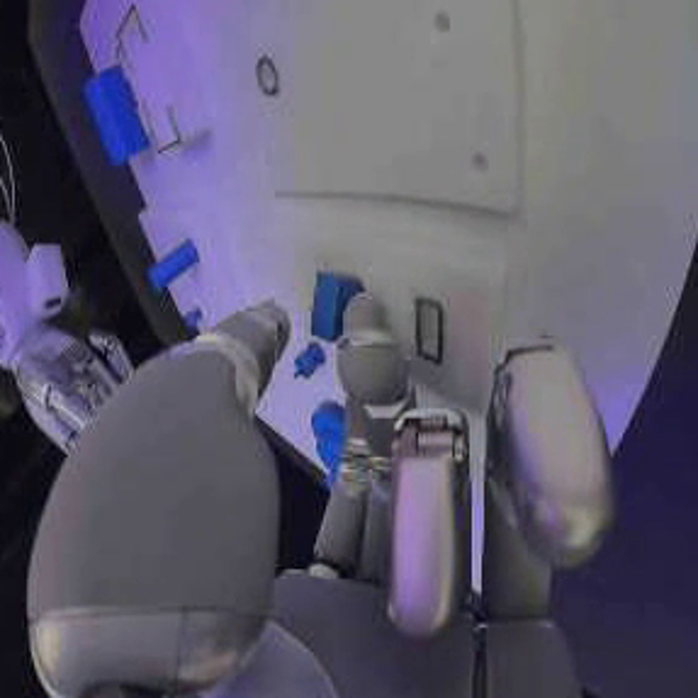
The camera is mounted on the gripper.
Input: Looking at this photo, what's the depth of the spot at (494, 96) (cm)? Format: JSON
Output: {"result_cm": 7.4}
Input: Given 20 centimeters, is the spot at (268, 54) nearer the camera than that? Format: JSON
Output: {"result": true}
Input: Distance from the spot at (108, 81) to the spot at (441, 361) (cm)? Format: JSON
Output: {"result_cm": 27.6}
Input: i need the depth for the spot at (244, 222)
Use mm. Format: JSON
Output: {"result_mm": 190}
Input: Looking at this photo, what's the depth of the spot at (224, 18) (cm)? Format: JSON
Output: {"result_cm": 11.1}
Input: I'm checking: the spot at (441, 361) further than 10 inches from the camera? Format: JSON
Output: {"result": false}
